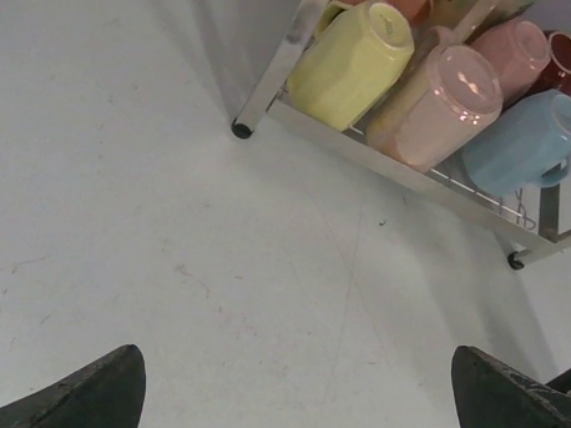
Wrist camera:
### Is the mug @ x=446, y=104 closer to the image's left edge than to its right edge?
no

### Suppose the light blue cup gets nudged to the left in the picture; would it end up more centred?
yes

